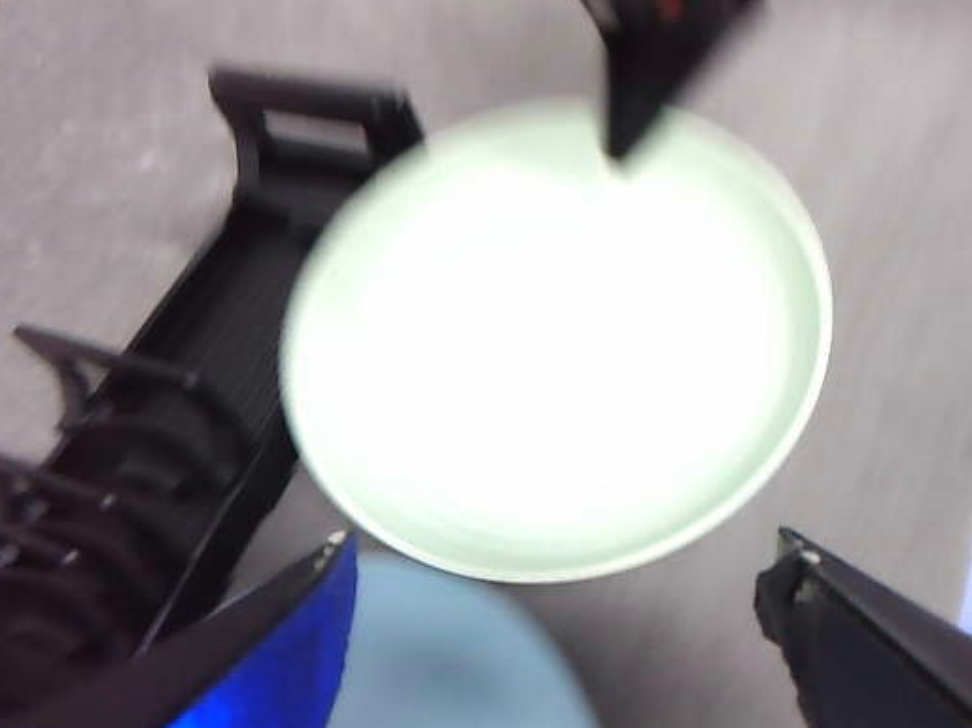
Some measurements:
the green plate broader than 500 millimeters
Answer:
no
